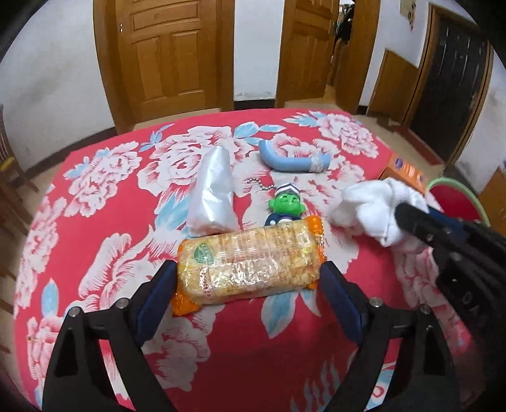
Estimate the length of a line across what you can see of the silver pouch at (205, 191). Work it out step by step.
Actual span ≈ 3.3 cm
Endpoints: (189, 193), (233, 188)
Span in the image = √((233 − 189)² + (193 − 188)²) = 44 px
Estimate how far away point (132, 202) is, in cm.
15.8
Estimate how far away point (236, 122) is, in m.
0.26
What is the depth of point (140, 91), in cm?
118.1
